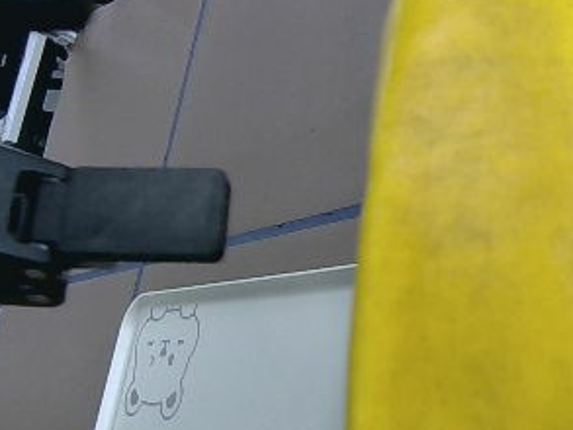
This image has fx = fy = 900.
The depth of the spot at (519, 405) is 4.4 inches.
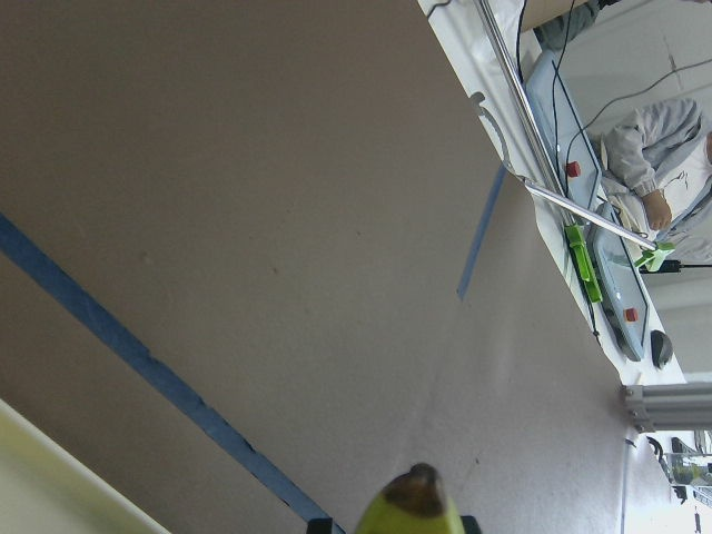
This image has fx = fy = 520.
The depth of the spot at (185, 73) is 9.9 inches.
